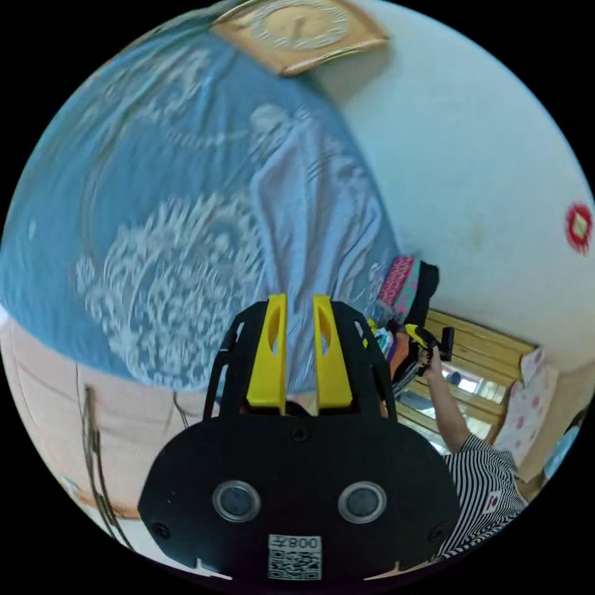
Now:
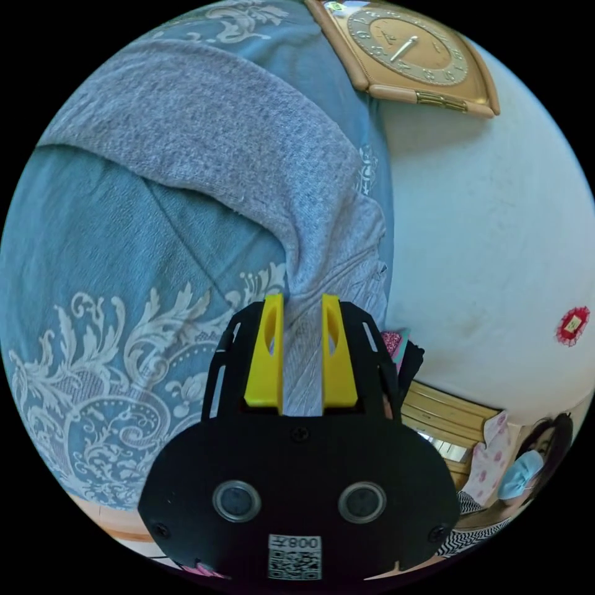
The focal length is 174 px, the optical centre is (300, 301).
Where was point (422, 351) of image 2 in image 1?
[436, 269]
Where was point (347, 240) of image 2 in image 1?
[299, 163]
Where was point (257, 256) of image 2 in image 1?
[244, 178]
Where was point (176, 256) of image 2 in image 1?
[209, 181]
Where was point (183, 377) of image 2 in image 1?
[215, 235]
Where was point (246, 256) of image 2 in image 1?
[238, 178]
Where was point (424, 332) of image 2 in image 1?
[436, 252]
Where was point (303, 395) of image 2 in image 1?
[304, 278]
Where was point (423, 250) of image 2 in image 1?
[399, 167]
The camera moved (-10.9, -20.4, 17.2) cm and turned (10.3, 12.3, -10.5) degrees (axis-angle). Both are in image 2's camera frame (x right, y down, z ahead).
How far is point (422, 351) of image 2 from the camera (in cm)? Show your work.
Match in image 1: (436, 269)
Lens distortion: too large to triangulate
Depth ≈ 92.5 cm
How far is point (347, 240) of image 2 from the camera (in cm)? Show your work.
Match in image 1: (299, 163)
Lens distortion: too large to triangulate
Depth ≈ 28.2 cm
